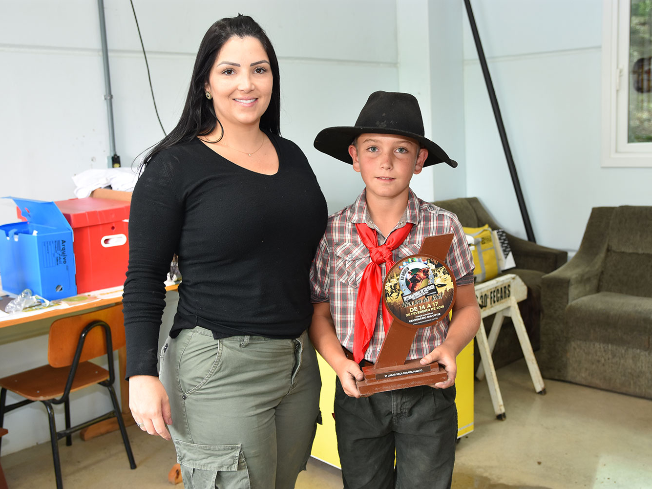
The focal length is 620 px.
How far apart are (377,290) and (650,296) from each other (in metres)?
2.65

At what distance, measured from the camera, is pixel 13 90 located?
8.71 ft

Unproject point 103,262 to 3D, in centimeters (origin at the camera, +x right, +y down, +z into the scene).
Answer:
(-90, 7, 252)

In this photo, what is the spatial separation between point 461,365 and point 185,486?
5.07ft

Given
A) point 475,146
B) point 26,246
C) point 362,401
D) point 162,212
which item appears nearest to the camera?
point 162,212

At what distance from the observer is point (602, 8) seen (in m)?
3.79

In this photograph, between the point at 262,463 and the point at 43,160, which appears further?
the point at 43,160

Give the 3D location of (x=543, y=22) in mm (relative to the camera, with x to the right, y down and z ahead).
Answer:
(1445, -1477, 4081)

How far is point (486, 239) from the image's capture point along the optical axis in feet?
11.7

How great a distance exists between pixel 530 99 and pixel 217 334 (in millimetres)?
3616

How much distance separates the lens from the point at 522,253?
159 inches

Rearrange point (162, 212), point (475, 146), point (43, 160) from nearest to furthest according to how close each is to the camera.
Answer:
point (162, 212), point (43, 160), point (475, 146)

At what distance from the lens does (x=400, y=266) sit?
48.3 inches

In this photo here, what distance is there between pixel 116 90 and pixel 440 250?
2.22 meters

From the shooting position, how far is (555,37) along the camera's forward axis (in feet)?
13.3

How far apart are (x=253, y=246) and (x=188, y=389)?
307 mm

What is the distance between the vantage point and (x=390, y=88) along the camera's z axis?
172 inches

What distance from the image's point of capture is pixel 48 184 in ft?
9.20

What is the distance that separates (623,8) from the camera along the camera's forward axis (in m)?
3.75

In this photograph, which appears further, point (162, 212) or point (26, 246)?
point (26, 246)

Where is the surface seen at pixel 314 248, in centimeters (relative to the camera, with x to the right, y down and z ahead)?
(-3, 1, 134)

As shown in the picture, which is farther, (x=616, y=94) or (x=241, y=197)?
(x=616, y=94)

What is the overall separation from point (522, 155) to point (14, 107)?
3179 mm
